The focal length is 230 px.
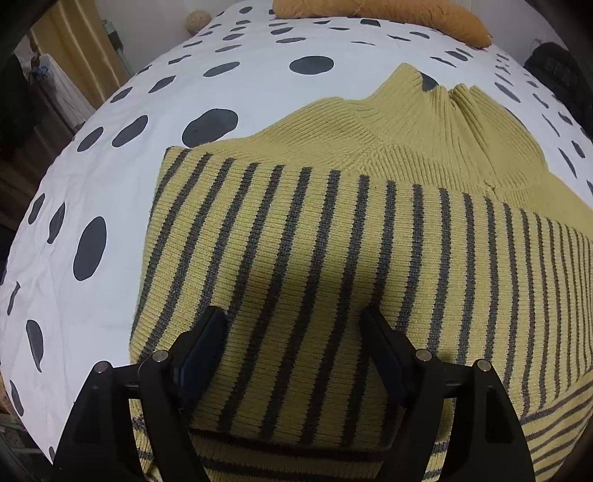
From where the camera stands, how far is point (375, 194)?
12.0 centimetres

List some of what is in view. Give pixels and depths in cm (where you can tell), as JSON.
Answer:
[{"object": "yellow sweater", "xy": [334, 241], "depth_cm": 11.3}, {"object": "orange pillow", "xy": [390, 15]}]

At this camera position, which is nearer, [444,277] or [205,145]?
[444,277]

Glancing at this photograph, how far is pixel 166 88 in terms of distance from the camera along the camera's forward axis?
25.8cm

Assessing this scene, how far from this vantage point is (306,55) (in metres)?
0.25

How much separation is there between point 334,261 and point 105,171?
260mm

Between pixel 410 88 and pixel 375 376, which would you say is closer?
pixel 375 376

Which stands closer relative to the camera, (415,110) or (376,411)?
(376,411)

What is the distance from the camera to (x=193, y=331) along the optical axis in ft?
0.28

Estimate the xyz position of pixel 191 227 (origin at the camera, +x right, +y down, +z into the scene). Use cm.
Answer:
(-5.8, -1.2, 12.4)

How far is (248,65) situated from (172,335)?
346 mm

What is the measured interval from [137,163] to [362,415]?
0.26 metres

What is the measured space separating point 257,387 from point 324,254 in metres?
0.07

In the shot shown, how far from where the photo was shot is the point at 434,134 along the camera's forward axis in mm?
139

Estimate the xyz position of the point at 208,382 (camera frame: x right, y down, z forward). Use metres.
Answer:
(-0.040, 0.064, 0.090)

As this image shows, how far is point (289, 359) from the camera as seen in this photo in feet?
0.31

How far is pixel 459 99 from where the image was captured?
15.4cm

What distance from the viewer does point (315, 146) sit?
140 millimetres
